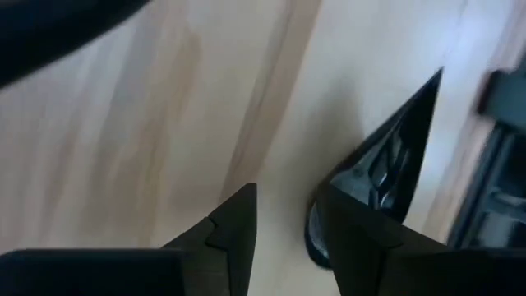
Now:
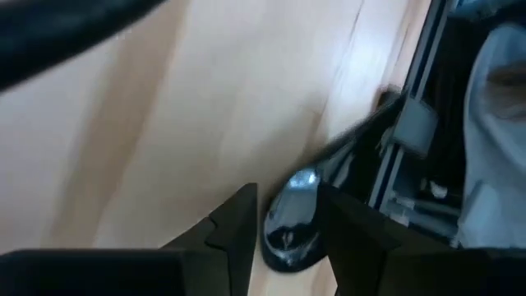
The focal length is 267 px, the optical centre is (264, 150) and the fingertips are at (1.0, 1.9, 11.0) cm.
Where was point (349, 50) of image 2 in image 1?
[456, 37]
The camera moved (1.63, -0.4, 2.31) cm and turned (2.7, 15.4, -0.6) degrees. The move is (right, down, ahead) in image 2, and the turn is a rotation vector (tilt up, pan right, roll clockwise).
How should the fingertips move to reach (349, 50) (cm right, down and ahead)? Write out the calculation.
Same point in image 1: (456, 37)
Lens distortion: too large to triangulate
Estimated depth ≈ 13.8 cm
Right of the camera = (x - centre x) * depth / focal length = (349 - 264) * 13.8 / 267 = 4.4 cm
Down from the camera = (y - centre y) * depth / focal length = (50 - 150) * 13.8 / 267 = -5.2 cm
From the fingertips = (right, down, depth) - fingertips = (4.4, -5.2, 13.8) - (1.0, 1.9, 11.0) = (3.4, -7.1, 2.8) cm
Would the fingertips close on that exact spot? no
